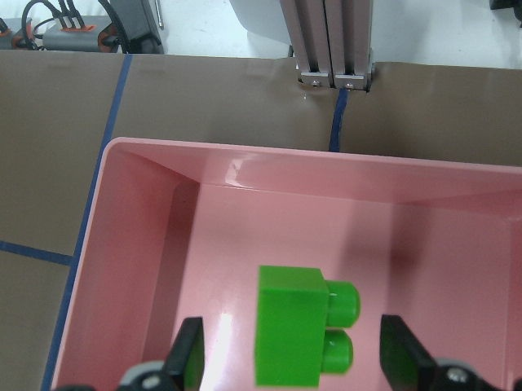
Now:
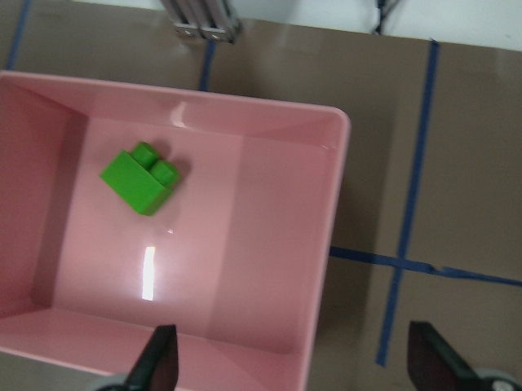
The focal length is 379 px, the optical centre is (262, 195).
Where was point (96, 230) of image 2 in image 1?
[211, 319]
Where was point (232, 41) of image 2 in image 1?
[368, 89]
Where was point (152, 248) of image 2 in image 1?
hidden
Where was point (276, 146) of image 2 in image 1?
[435, 213]
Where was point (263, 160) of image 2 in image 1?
[419, 232]
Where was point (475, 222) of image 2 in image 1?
out of view
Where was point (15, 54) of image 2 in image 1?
[115, 116]
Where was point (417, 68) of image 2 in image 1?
out of view
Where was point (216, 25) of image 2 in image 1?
[354, 71]
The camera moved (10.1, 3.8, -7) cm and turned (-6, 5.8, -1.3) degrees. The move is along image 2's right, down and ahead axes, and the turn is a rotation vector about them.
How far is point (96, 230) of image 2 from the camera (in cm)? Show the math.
In image 1: (211, 319)
Lens distortion: small
With the camera's turn undone = (211, 319) rotated by (6, -5.8, 1.3) degrees = (171, 277)
Disparity in x = 171 - 96 = 75 px
Pixels from centre = 171 - 262 = -91 px
Depth = (focal length · move right - pixels from centre · move ahead) / disparity = (379 · 10.1 - (-91) · (-7)) / 75 = (3827.9 - 637) / 75 = 3190.9 / 75 = 42.5 cm
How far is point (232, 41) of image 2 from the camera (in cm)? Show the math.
In image 1: (368, 89)
Lens distortion: small
With the camera's turn undone = (368, 89) rotated by (6, -5.8, 1.3) degrees = (333, 50)
Disparity in x = 333 - 232 = 101 px
Pixels from centre = 333 - 262 = 71 px
Depth = (focal length · move right - pixels from centre · move ahead) / disparity = (379 · 10.1 - 71 · (-7)) / 101 = (3827.9 - (-497)) / 101 = 4324.9 / 101 = 42.8 cm
